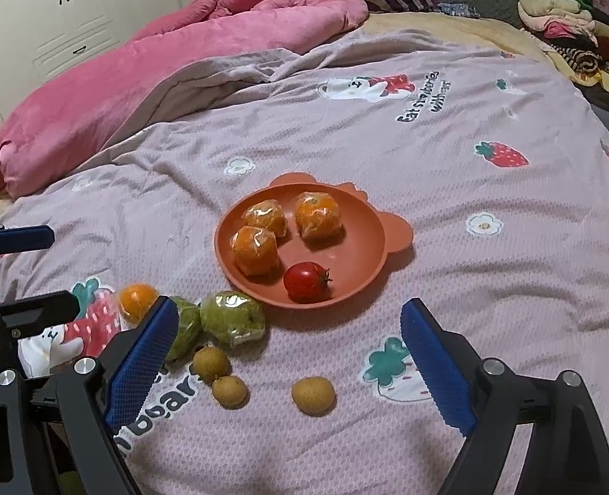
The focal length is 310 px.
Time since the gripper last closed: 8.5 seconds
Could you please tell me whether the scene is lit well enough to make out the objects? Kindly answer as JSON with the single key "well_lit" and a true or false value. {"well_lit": true}
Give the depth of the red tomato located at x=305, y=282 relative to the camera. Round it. About 9 inches
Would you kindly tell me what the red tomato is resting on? The red tomato is on the orange plate.
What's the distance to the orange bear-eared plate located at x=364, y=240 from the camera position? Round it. About 10 inches
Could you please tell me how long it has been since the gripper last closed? It has been 8.5 seconds since the gripper last closed.
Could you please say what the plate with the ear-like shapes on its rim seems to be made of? It seems to be made of plastic.
